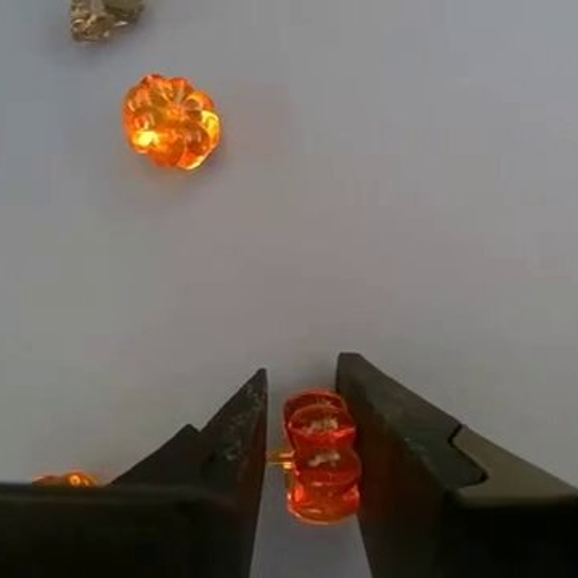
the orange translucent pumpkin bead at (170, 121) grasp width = 2.3 centimeters
